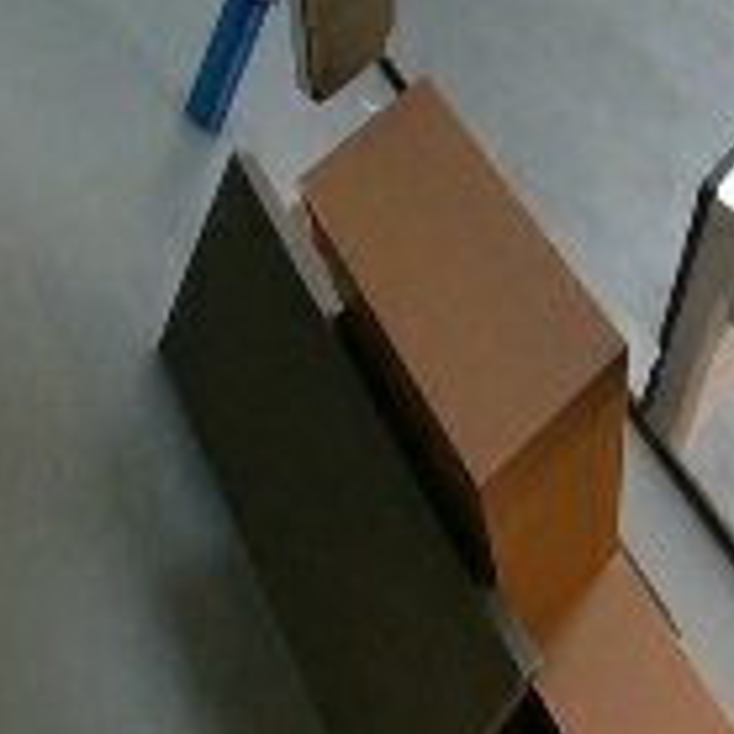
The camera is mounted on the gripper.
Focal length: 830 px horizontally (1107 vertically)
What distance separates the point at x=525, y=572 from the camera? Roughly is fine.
16 cm
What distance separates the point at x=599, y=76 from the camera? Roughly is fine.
46 cm
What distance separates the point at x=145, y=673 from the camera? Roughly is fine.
17 cm
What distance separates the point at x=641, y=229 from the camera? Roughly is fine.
41 cm
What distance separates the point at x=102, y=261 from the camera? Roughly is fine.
24 cm
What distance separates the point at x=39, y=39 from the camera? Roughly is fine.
30 cm
